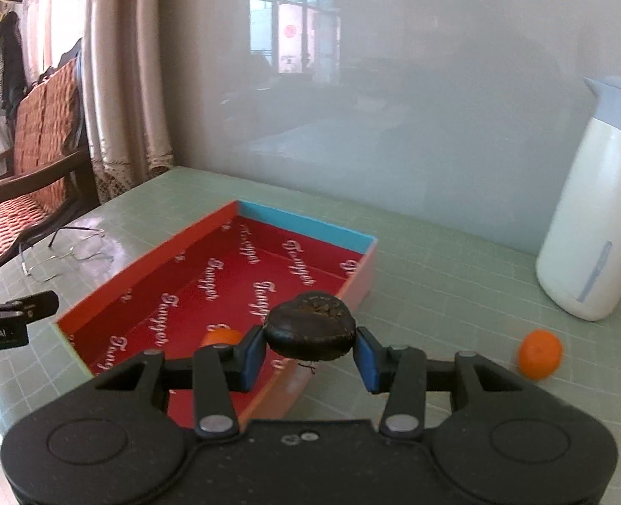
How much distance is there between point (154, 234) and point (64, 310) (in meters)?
0.168

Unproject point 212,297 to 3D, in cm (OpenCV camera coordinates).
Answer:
(-9.7, 4.4, 30.0)

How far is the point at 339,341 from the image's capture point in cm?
11.5

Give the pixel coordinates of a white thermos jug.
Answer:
[597,217]

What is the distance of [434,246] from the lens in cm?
38.4

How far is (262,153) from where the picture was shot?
0.565m

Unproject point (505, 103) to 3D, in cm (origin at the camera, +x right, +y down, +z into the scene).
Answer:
(25.1, -19.5, 31.9)

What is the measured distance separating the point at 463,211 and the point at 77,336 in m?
0.487

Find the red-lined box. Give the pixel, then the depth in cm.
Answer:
(157, 268), 27.4 cm

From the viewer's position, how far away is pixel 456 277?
0.331 meters

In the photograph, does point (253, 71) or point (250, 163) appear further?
point (250, 163)

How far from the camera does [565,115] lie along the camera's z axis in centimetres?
27.7

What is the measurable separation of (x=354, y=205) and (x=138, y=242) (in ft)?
1.053

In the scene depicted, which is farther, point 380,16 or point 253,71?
point 253,71

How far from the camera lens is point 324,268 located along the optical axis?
0.334m

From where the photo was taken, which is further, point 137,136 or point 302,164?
point 137,136

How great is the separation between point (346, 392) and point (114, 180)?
67.2 centimetres

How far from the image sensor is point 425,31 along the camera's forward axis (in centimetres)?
32.7

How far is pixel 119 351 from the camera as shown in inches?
9.28
